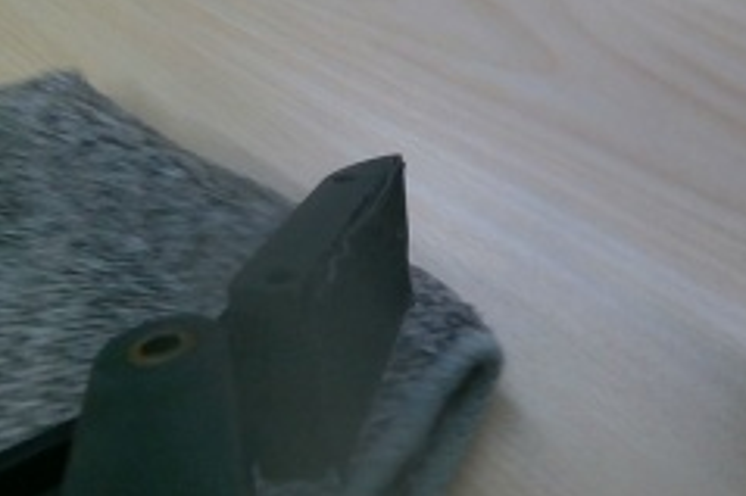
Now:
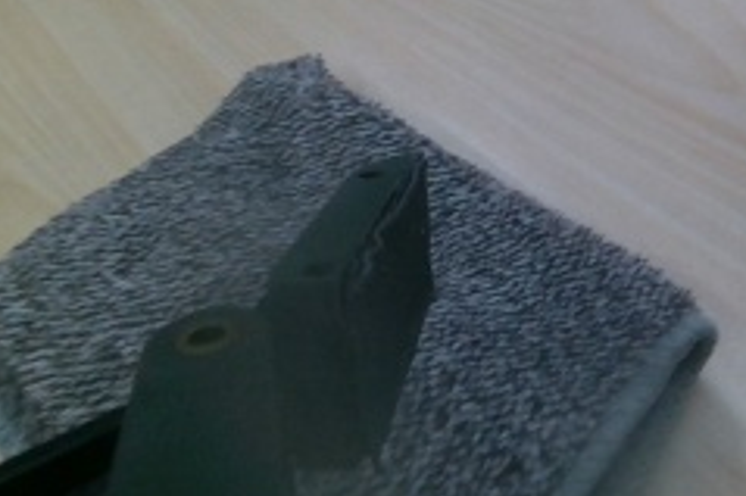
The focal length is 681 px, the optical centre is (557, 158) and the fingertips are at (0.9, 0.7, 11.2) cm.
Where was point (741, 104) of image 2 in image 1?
[557, 82]
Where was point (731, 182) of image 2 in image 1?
[547, 171]
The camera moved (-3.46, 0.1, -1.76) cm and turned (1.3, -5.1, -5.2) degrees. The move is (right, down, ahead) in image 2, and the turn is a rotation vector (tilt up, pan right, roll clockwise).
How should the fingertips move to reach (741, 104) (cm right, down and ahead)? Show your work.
Match in image 1: (557, 82)
Lens distortion: small
With the camera's turn undone = (557, 82) rotated by (-1.3, 5.1, 5.2) degrees = (624, 100)
Parallax in x = 624 - 741 = -117 px
Pixels from centre = 624 - 557 = 67 px
Depth = (focal length * move right - pixels from centre * move ahead) / parallax = (681 * (-3.46) - 67 * (-1.76)) / (-117) = (-2356.26 - (-117.92)) / (-117) = -2238.34 / (-117) = 19.1 cm
Right of the camera = (x - centre x) * depth / focal length = (741 - 557) * 19.1 / 681 = 5.2 cm
Down from the camera = (y - centre y) * depth / focal length = (104 - 158) * 19.1 / 681 = -1.5 cm
From the fingertips = (right, down, depth) - fingertips = (5.2, -1.5, 19.1) - (0.9, 0.7, 11.2) = (4.3, -2.2, 7.9) cm
Would closing now pinch that exact spot? no
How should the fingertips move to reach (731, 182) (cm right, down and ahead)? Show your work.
Match in image 1: (547, 171)
Lens distortion: small
With the camera's turn undone = (547, 171) rotated by (-1.3, 5.1, 5.2) degrees = (606, 188)
Parallax in x = 606 - 731 = -125 px
Pixels from centre = 606 - 557 = 49 px
Depth = (focal length * move right - pixels from centre * move ahead) / parallax = (681 * (-3.46) - 49 * (-1.76)) / (-125) = (-2356.26 - (-86.24)) / (-125) = -2270.02 / (-125) = 18.2 cm
Right of the camera = (x - centre x) * depth / focal length = (731 - 557) * 18.2 / 681 = 4.7 cm
Down from the camera = (y - centre y) * depth / focal length = (182 - 158) * 18.2 / 681 = 0.6 cm
From the fingertips = (right, down, depth) - fingertips = (4.7, 0.6, 18.2) - (0.9, 0.7, 11.2) = (3.8, -0.1, 7.0) cm
Would closing now pinch that exact spot? no
